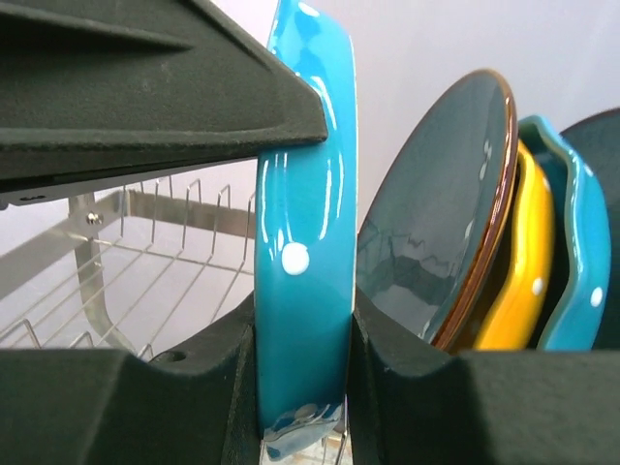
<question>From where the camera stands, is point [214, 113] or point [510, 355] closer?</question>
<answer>Point [510, 355]</answer>
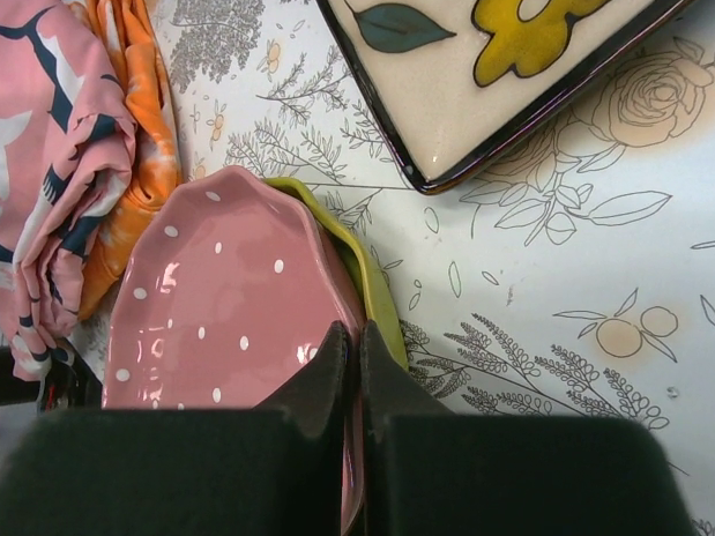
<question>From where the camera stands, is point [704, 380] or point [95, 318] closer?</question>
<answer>Point [704, 380]</answer>
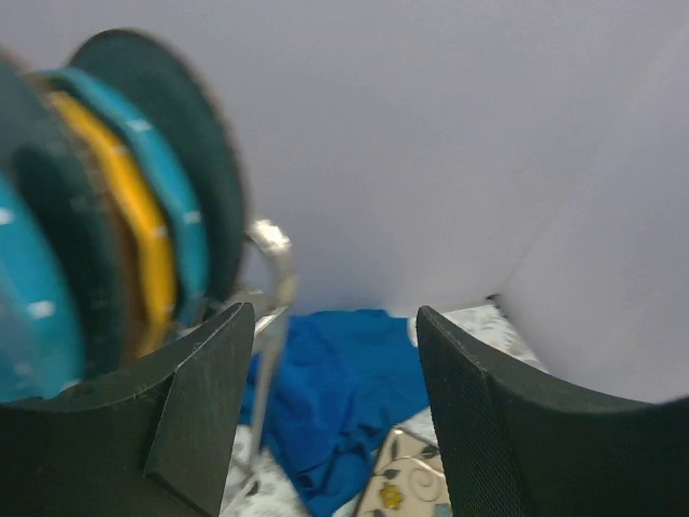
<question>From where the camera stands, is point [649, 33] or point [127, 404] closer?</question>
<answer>Point [127, 404]</answer>
